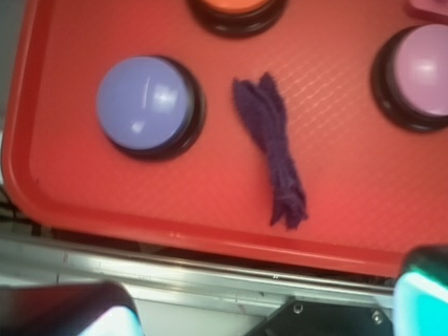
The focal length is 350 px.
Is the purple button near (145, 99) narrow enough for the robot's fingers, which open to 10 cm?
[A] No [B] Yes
B
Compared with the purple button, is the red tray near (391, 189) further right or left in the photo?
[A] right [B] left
A
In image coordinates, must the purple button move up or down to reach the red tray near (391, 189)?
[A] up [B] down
B
